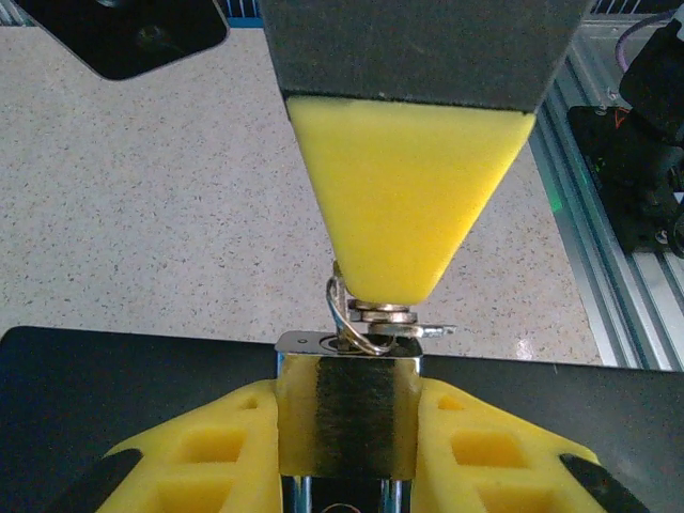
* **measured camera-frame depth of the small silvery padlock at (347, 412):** 8 centimetres
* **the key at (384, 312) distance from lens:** 8 centimetres
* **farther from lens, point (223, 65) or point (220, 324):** point (223, 65)
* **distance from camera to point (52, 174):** 44 centimetres
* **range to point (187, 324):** 35 centimetres
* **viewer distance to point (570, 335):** 35 centimetres
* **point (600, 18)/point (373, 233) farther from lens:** point (600, 18)
